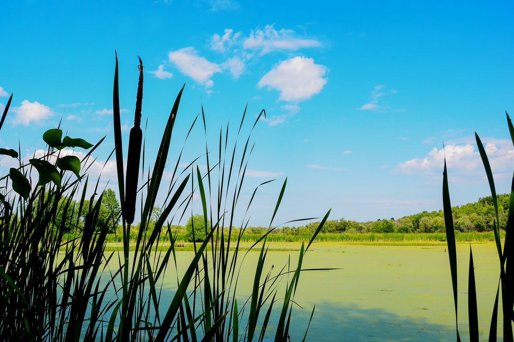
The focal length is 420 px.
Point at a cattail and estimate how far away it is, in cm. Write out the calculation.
Location: (134, 154)
Edge pixels: (128, 223), (140, 57)
Span in the image = sqrt((140 - 128)^2 + (223 - 57)^2) = 166 px
True span ≈ 32.0 cm
Distance = focal length * true span / span in the image = 420 * 32.0 / 166 = 81.0 cm
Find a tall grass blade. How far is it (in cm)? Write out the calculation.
Location: (117, 135)
Edge pixels: (114, 51), (123, 224)
Span in the image = sqrt((123 - 114)^2 + (224 - 51)^2) = 173 px
True span ≈ 33.0 cm
Distance = focal length * true span / span in the image = 420 * 33.0 / 173 = 80.1 cm
